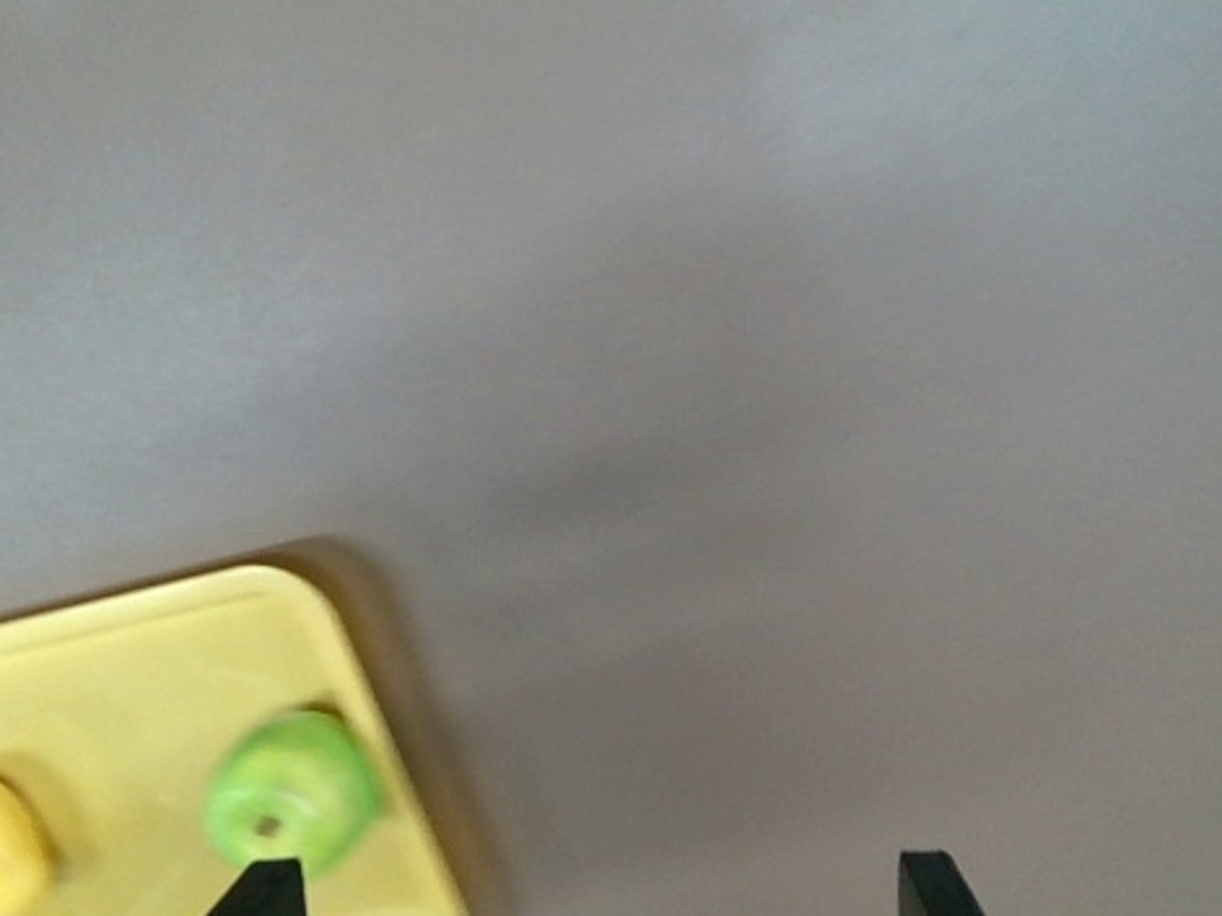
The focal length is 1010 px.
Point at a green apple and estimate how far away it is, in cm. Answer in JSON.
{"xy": [297, 790], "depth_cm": 49.4}
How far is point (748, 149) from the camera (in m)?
0.41
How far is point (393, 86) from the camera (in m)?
0.42
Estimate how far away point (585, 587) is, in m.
0.49
